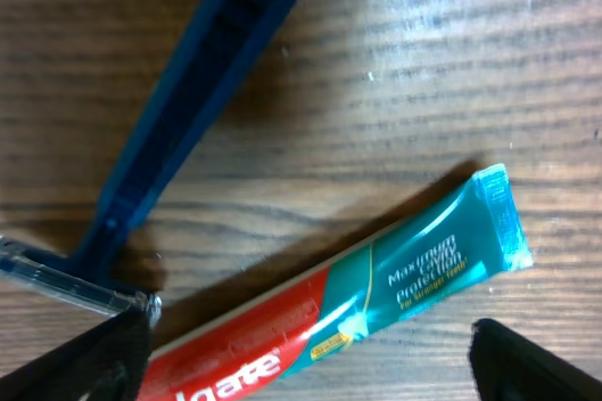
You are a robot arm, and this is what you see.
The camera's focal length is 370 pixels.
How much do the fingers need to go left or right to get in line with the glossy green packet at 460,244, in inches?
right by 1.5
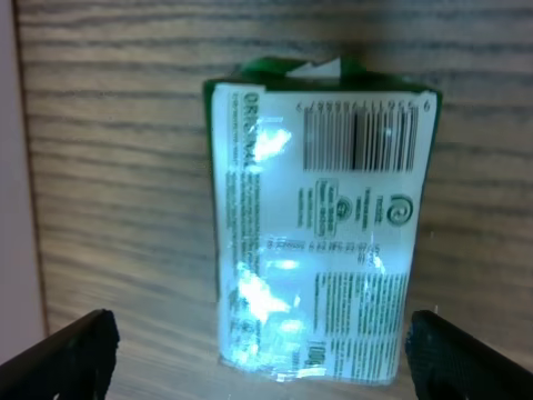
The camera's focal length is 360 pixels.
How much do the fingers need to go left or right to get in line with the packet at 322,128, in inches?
right by 0.6
